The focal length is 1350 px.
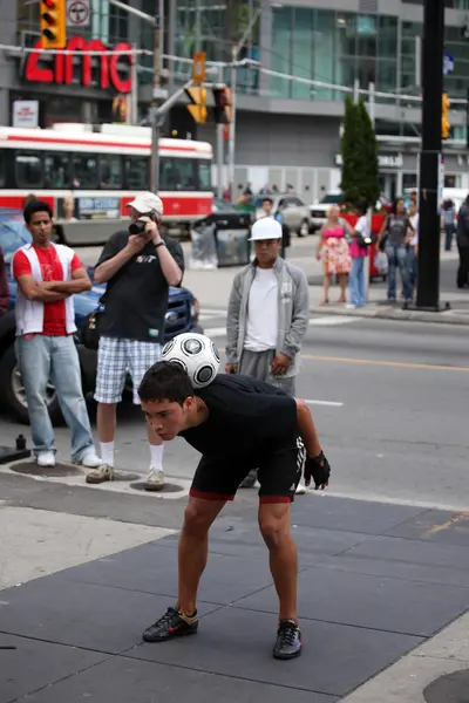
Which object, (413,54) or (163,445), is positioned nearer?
(163,445)

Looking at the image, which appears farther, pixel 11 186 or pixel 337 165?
pixel 337 165

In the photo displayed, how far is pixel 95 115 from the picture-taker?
58438mm

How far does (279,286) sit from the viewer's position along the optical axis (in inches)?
361

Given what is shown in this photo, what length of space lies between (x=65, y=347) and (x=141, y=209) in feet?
4.01

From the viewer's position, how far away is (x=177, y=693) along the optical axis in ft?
17.3

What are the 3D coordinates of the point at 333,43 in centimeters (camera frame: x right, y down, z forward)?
(514, -1597, 6994)

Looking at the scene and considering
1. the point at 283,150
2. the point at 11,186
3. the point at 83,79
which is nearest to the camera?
the point at 11,186

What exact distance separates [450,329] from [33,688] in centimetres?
1544

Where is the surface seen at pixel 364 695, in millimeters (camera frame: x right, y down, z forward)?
(504, 1338, 5242)

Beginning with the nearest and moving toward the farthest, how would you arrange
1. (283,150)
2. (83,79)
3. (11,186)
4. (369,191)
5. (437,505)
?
(437,505)
(369,191)
(11,186)
(83,79)
(283,150)

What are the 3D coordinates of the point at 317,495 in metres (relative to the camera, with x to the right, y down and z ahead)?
(0.56, 0.97, 9.12)

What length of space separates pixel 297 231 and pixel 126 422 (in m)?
39.1

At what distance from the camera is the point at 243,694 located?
527 cm

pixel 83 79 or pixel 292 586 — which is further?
pixel 83 79

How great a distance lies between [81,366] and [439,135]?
11522 millimetres

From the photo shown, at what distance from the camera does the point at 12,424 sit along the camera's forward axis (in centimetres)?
1171

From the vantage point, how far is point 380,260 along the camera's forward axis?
26500 millimetres

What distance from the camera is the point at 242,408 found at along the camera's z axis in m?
5.57

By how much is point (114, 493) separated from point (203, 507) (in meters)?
3.21

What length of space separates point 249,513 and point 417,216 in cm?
1434

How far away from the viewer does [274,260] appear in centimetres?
915

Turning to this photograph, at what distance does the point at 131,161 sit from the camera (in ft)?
142
